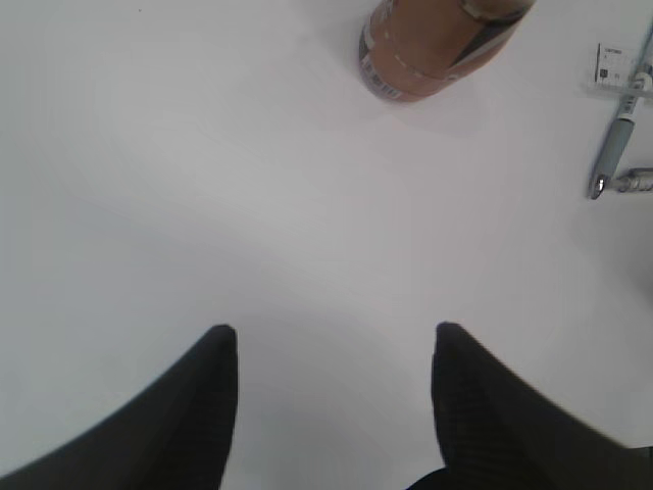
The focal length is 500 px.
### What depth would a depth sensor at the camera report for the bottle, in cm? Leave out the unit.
22.7

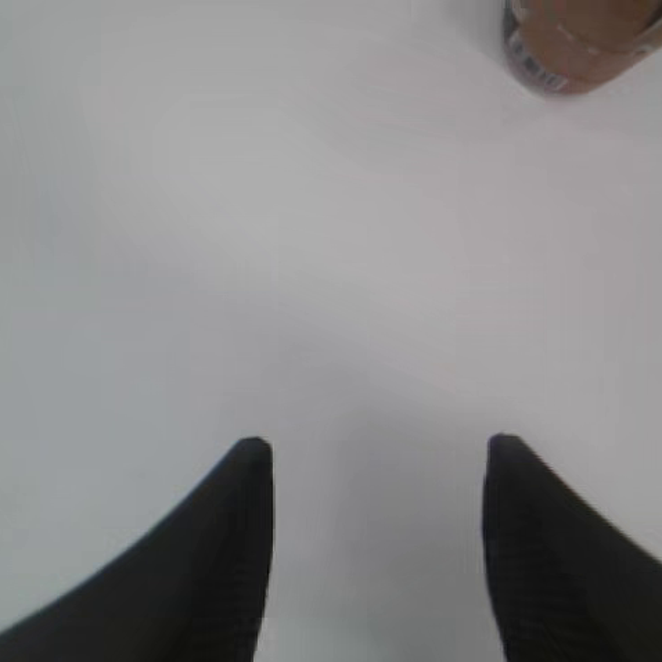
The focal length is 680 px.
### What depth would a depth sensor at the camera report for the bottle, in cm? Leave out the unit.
23.8

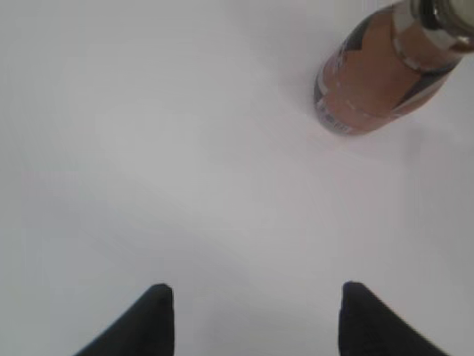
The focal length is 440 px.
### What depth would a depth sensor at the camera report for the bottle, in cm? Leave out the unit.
20.3

